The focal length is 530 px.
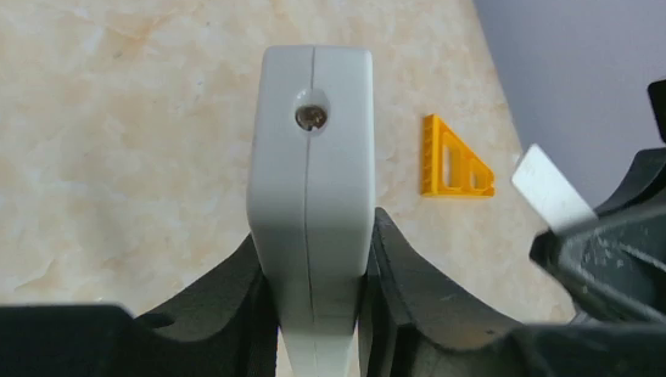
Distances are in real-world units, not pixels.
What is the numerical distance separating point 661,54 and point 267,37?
522 mm

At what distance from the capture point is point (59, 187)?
0.325 metres

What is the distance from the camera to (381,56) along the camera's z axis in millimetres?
578

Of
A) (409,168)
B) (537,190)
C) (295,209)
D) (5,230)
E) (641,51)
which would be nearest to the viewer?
(295,209)

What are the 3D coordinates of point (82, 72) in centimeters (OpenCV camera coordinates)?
(-16.9, -7.8, 34.6)

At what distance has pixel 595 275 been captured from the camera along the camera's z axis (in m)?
0.224

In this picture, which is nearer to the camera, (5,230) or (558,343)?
(558,343)

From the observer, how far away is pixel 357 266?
97 millimetres

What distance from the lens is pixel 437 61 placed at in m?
0.653

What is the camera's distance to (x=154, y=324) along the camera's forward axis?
7.3cm

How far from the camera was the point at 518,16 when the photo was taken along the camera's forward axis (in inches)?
30.35

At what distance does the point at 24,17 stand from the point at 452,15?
537 mm

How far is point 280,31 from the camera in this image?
0.478 m

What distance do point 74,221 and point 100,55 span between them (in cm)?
11.7

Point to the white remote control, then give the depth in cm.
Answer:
(314, 163), 8.3 cm

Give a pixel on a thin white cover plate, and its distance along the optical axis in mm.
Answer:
[550, 189], 223 mm

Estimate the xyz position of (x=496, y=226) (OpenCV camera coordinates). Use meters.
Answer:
(0.205, 0.048, 0.671)

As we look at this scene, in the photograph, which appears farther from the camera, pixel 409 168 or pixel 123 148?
pixel 409 168
